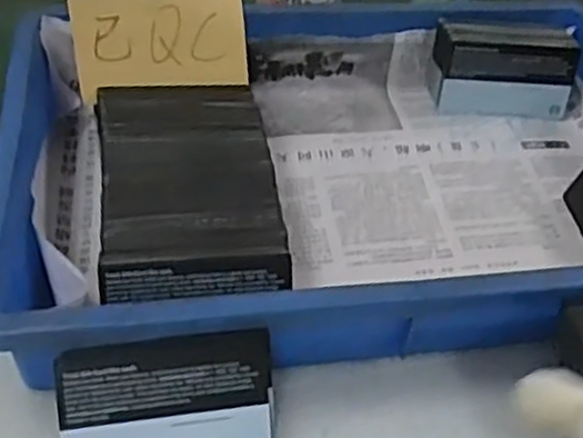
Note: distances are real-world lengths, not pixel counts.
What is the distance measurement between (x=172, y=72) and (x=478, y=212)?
0.629ft

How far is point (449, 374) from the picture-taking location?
382 mm

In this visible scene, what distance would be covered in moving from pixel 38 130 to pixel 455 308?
24.5 cm

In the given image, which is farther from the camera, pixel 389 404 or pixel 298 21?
pixel 298 21

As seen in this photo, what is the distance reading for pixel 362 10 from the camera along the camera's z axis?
1.650 feet

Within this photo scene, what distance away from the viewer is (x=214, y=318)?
33.0 cm

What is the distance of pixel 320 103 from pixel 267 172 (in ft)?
0.440

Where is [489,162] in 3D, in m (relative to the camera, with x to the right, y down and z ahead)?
(0.124, -0.035, 0.487)

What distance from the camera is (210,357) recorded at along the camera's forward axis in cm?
33.7

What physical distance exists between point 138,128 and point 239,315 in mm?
135

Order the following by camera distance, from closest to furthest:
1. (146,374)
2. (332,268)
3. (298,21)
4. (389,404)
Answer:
(146,374), (389,404), (332,268), (298,21)

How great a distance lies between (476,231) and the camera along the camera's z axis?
0.443m

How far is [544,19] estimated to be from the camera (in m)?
0.513

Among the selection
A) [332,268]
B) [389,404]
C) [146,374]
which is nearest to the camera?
[146,374]

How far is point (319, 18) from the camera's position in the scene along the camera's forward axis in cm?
50.3

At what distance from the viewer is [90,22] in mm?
428

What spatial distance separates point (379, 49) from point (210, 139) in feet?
0.533

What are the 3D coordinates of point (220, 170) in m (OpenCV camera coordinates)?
(-0.036, -0.024, 0.400)

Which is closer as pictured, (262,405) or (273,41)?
(262,405)

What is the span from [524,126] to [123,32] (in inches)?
10.28

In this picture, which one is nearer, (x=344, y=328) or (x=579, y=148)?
(x=344, y=328)

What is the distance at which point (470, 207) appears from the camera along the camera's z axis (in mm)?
458

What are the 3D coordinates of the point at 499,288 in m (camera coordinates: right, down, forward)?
(0.092, 0.031, 0.346)
